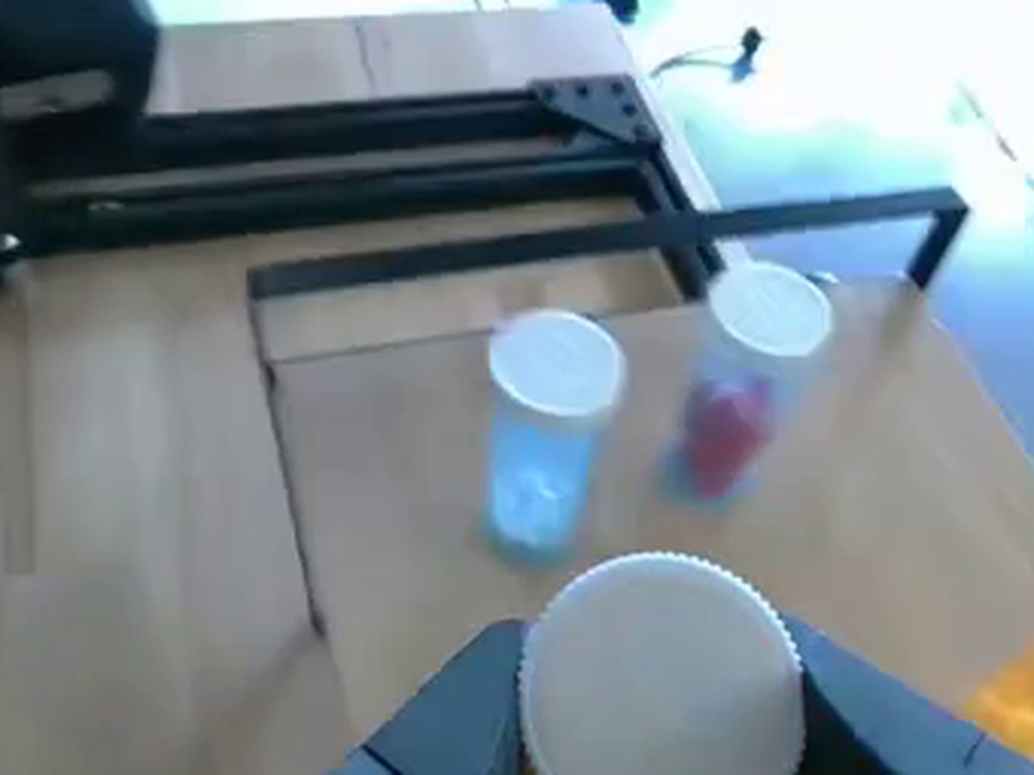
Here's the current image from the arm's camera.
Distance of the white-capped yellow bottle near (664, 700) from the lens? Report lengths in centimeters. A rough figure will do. Roughly 8 cm from the viewpoint.
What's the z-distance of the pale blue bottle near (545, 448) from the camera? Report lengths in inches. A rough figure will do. Looks like 8 in.
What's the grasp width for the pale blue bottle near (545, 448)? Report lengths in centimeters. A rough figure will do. Approximately 2 cm.
